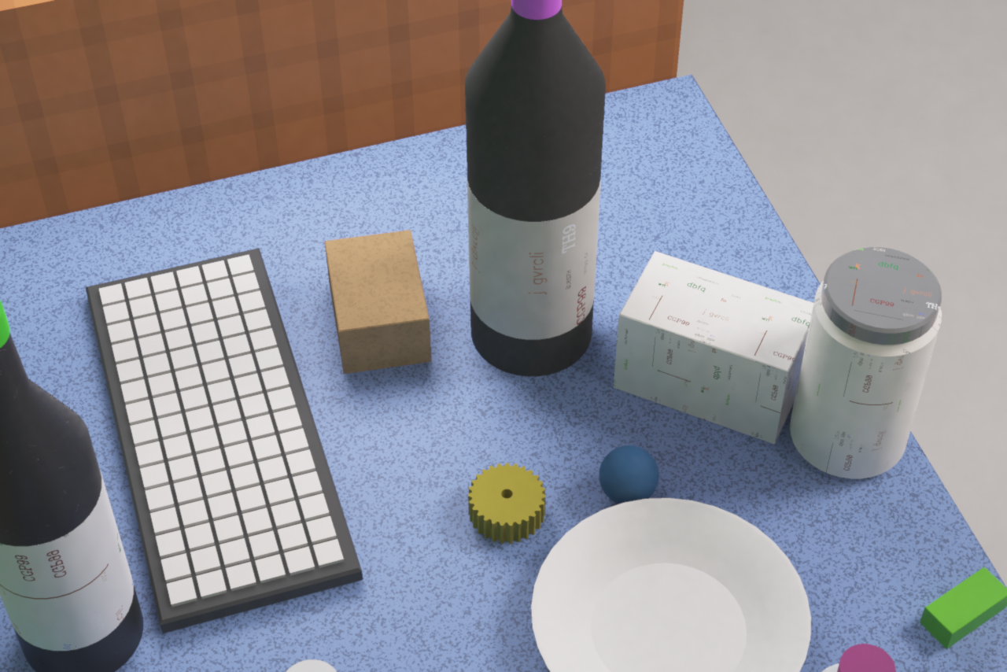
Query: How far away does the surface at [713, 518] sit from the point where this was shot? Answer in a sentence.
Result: The range from the camera to the surface at [713, 518] is 112.8 centimeters.
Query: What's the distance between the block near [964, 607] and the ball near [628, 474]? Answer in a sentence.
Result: As the crow flies, the block near [964, 607] to the ball near [628, 474] is 22.5 centimeters.
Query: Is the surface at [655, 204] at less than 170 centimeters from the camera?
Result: Yes.
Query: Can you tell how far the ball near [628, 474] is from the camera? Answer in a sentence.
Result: The ball near [628, 474] is at a depth of 113.2 centimeters.
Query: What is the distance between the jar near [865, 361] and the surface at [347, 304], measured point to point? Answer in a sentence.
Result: The straight-line distance between the jar near [865, 361] and the surface at [347, 304] is 36.2 centimeters.
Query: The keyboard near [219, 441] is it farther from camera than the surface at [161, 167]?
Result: No.
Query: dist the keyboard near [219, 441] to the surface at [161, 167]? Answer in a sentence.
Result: The keyboard near [219, 441] and the surface at [161, 167] are 32.0 centimeters apart.
